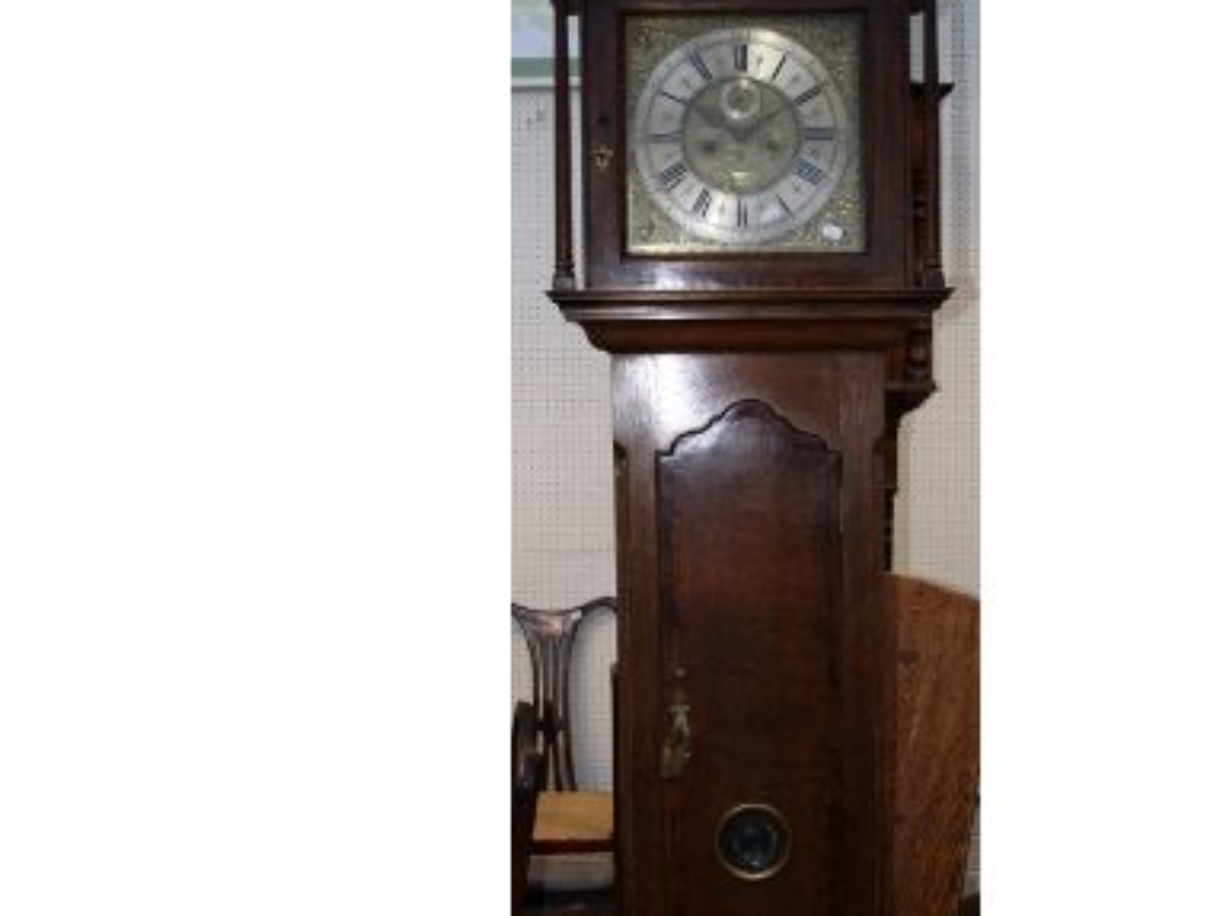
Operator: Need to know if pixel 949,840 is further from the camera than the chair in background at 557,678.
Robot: no
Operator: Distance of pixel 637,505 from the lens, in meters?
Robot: 3.759 meters
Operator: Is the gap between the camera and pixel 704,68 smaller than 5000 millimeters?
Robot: yes
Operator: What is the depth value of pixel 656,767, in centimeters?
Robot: 376.9 centimeters
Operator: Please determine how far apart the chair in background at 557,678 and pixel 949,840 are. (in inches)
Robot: 54.7 inches
